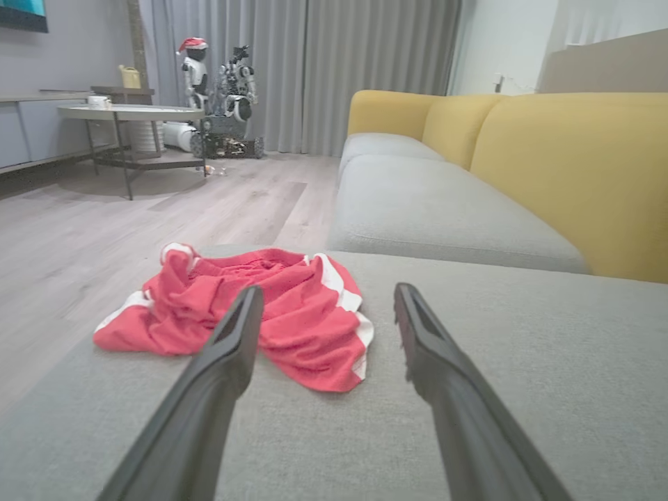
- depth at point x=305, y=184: 250.5 cm
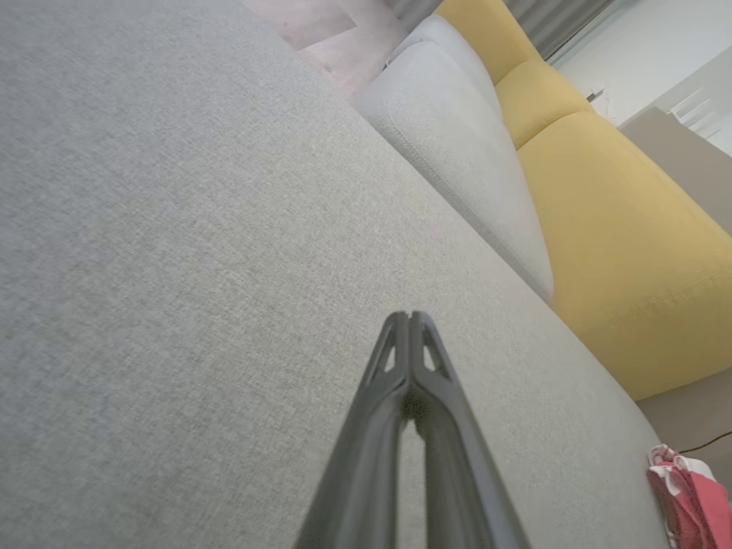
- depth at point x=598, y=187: 99.6 cm
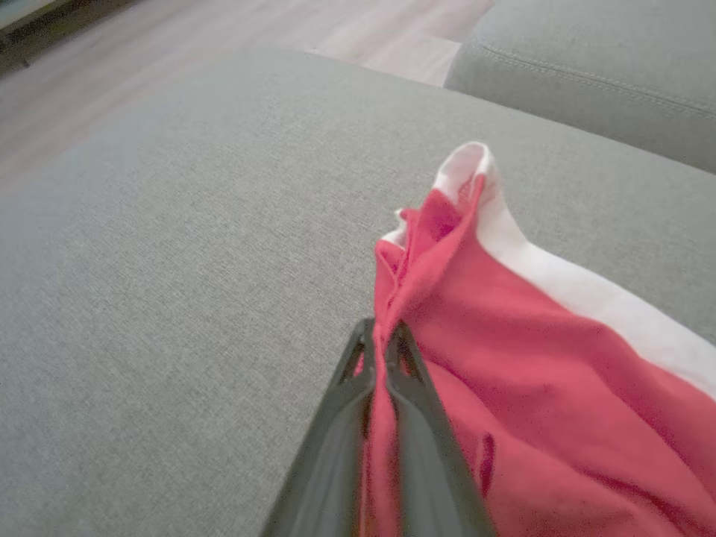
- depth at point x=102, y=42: 155.5 cm
